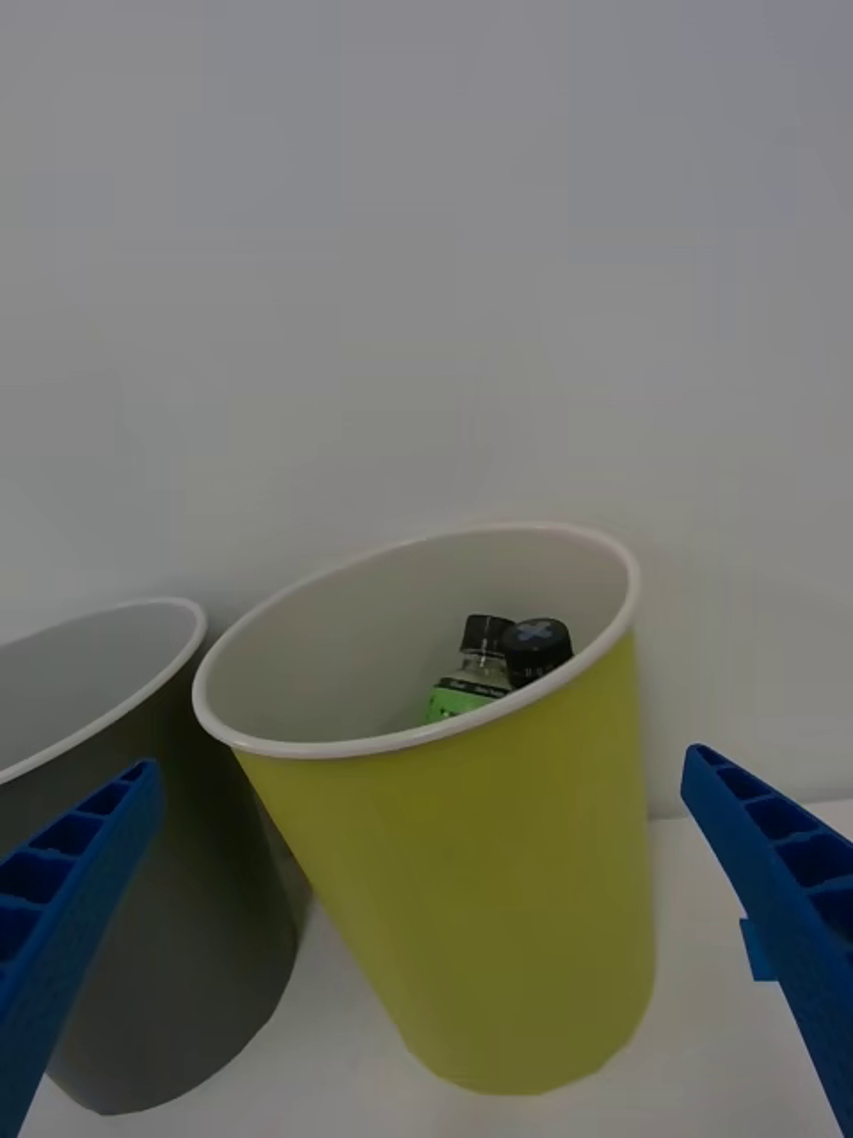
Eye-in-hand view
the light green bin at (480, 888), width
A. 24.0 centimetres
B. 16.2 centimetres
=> B.
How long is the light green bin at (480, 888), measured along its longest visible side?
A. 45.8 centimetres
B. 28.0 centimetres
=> B.
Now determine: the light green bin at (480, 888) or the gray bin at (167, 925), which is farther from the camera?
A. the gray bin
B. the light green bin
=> A.
